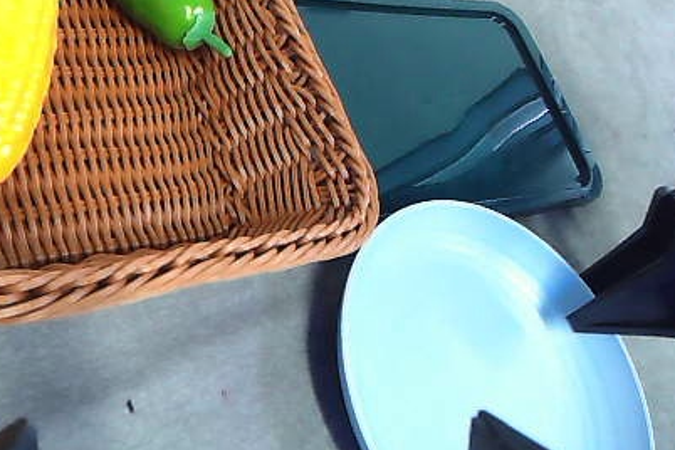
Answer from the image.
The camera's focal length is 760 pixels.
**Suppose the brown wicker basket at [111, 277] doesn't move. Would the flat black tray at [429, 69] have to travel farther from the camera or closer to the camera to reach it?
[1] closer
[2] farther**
1

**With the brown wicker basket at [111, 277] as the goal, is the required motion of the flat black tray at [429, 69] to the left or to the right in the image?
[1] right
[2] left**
2

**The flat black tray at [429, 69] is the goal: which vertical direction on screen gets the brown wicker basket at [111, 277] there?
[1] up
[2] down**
1

